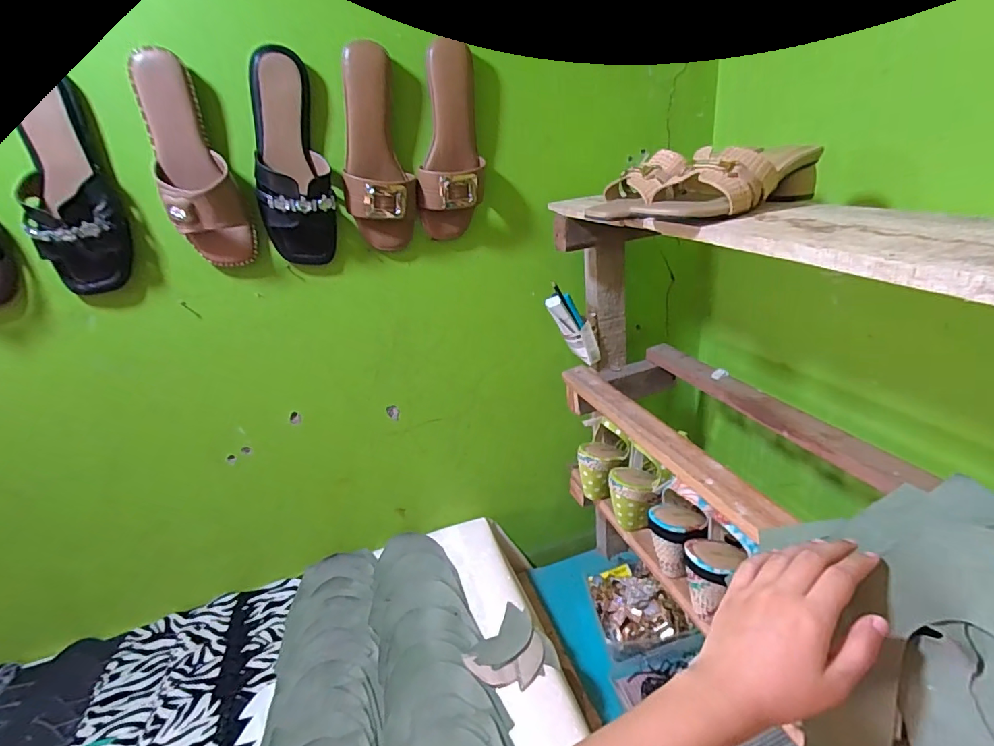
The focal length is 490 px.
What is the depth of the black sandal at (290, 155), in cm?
62.9
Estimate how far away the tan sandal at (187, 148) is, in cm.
59.6
